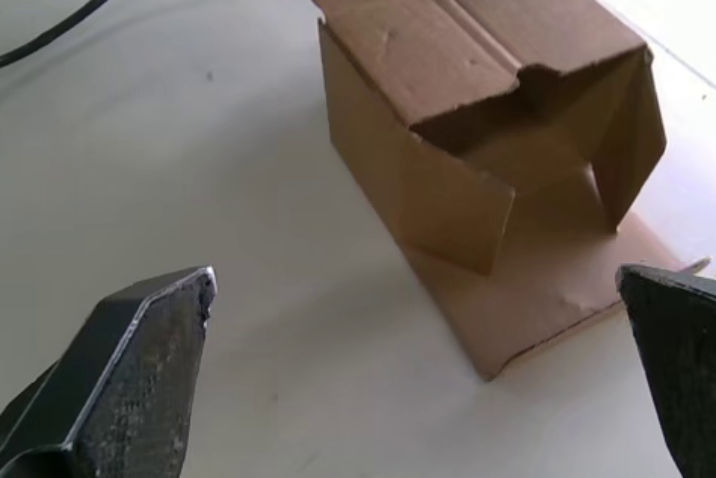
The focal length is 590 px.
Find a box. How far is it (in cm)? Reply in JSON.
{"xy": [470, 186], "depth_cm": 19.1}
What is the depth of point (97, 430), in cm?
6.2
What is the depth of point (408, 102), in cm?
19.0
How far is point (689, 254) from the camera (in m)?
0.234
